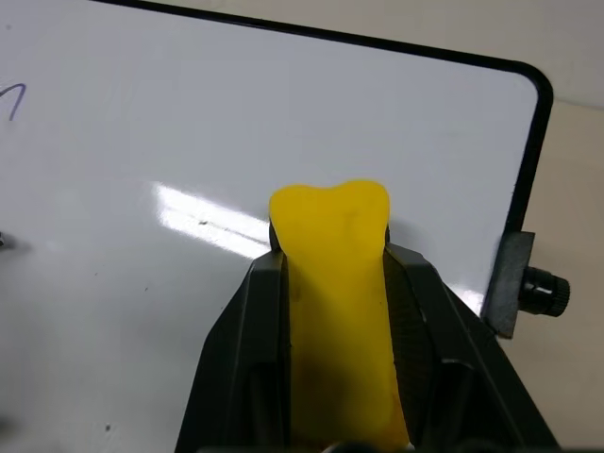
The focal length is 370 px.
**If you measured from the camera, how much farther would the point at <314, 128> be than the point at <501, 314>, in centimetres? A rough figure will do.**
3 cm

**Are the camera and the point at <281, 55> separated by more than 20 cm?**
no

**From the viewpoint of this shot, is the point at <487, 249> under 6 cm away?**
no

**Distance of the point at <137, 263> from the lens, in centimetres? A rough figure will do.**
13 cm

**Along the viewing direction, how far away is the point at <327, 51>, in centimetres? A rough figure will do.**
15 cm

